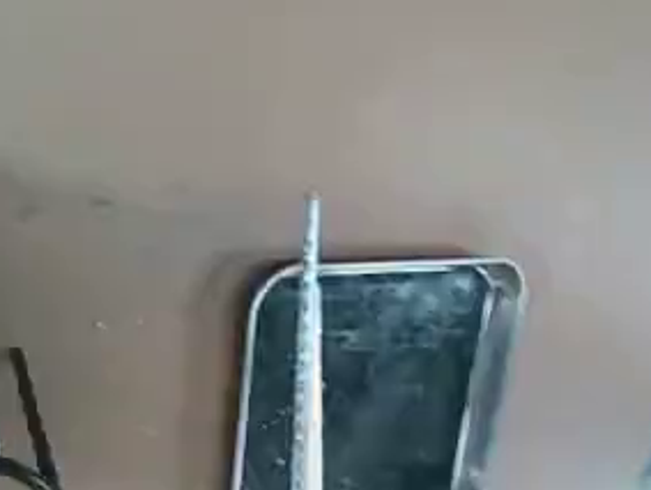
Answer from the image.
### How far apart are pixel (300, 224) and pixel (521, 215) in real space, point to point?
173 mm

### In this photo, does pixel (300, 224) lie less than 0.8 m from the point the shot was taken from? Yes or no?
yes

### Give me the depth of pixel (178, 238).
439 mm

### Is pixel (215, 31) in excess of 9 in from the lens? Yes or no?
yes

